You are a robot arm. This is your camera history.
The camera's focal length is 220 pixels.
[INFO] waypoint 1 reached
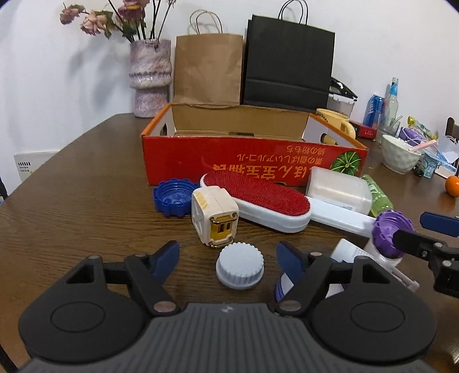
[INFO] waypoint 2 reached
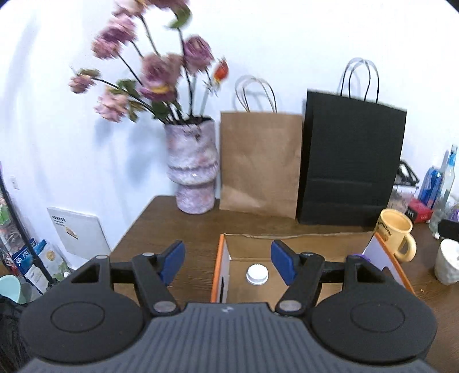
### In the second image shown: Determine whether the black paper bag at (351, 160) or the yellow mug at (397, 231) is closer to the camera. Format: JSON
{"estimate": "yellow mug"}

